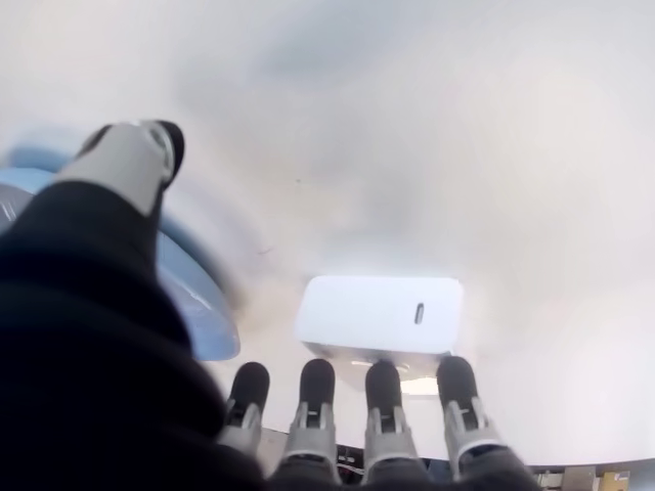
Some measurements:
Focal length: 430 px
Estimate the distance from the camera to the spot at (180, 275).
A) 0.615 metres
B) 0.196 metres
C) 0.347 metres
B)

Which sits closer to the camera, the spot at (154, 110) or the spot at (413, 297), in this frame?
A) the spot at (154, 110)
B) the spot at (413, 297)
A)

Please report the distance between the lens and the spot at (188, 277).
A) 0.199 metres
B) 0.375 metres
A)

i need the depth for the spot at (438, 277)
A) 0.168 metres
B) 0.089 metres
A)

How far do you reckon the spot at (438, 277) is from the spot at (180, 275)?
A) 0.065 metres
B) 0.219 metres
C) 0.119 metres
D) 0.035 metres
C)

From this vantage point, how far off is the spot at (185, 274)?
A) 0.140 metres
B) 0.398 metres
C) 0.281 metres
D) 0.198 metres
D)

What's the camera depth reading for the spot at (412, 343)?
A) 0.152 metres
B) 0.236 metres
A)

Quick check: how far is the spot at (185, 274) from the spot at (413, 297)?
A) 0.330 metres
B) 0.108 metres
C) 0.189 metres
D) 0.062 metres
B)

